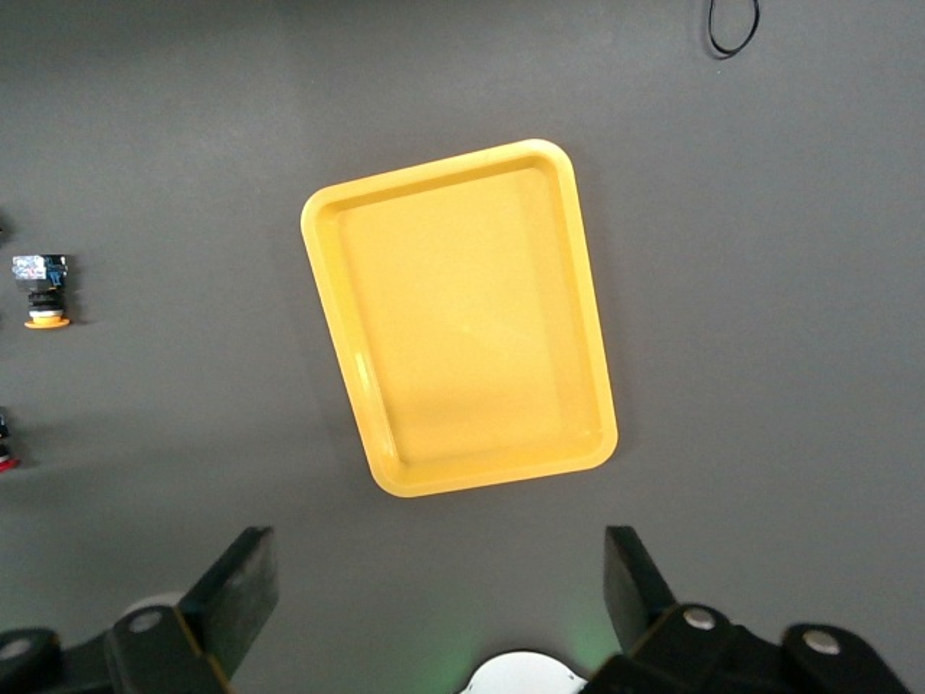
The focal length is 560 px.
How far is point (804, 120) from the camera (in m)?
0.51
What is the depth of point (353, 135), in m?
0.55
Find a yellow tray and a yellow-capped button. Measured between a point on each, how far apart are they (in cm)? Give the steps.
Yellow tray: at (340, 219), depth ≈ 56.4 cm
Yellow-capped button: at (39, 289), depth ≈ 59.1 cm
Offset in the image plane ≈ 33.6 cm
Depth offset = 59.1 - 56.4 = 2.7 cm
Total distance = √(offset in the image plane² + depth offset²) = √(33.6² + 2.7²) = 33.7 cm
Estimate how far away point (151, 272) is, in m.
0.60
